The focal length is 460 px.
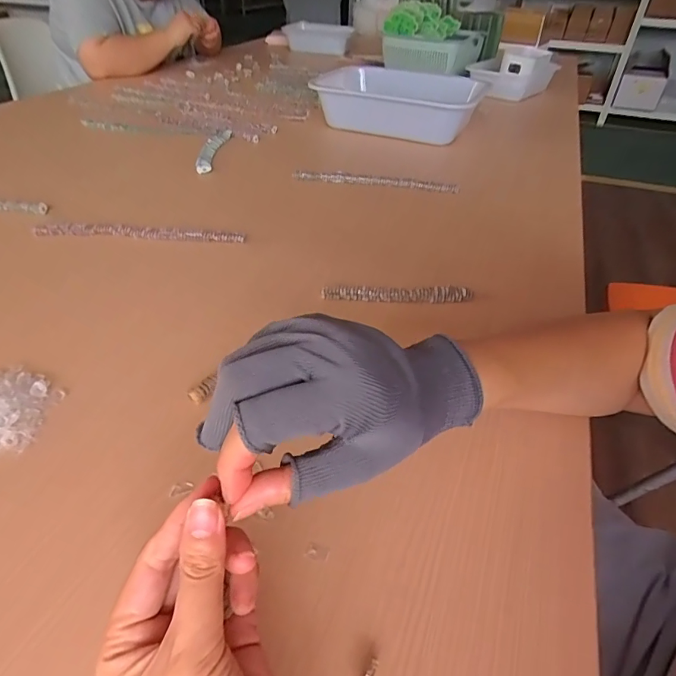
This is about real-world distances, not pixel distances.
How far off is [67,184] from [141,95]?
342 mm

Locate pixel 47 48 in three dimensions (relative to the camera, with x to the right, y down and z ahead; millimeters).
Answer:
(-840, -836, 1327)

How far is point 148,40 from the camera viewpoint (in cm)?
112.8

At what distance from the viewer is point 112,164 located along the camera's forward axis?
80.1 cm

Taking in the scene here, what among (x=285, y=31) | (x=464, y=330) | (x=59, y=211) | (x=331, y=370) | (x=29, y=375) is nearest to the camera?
(x=331, y=370)

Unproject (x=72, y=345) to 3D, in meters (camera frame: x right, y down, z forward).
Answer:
(-0.240, 0.007, 0.414)

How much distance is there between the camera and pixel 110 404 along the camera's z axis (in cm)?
37.4

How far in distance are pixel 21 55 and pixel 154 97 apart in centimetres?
66.2

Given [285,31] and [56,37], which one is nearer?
[56,37]

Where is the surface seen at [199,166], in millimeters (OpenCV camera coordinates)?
(-219, -271, 725)

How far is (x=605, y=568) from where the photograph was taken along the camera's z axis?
47.4cm

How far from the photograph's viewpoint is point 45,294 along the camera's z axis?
1.570 ft

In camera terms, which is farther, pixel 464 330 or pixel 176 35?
pixel 176 35

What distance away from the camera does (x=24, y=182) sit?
80.1cm

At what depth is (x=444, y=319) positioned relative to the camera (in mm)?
491

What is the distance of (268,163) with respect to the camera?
0.87 m

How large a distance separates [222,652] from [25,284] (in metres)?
0.46

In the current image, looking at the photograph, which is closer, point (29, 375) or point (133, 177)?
point (29, 375)

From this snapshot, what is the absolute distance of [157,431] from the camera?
13.82 inches

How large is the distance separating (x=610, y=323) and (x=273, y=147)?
28.27 inches

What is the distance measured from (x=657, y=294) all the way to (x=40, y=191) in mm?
1262

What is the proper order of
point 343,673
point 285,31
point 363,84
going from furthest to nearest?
point 285,31
point 363,84
point 343,673

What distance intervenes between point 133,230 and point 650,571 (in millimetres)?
683
